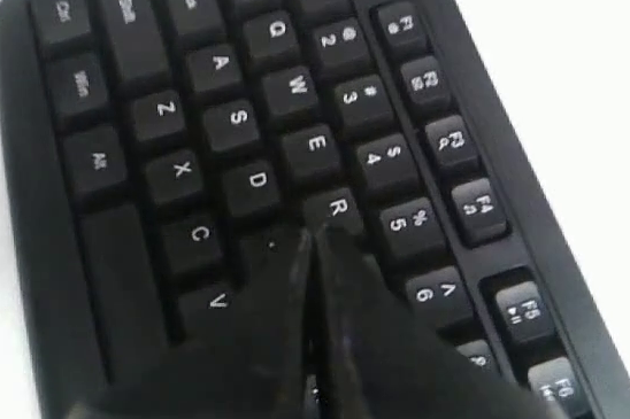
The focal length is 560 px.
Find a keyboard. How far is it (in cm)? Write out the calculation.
Position in the image: (213, 93)
Opposite edges: (16, 242), (525, 159)
Size in pixels = sqrt((525 - 16)^2 + (242 - 159)^2) = 516 px
True size ≈ 14.1 cm
Depth = focal length * true size / size in pixels = 560 * 14.1 / 516 = 15.3 cm
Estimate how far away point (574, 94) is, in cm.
17.6
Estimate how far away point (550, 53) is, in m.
0.180
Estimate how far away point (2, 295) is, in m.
0.161
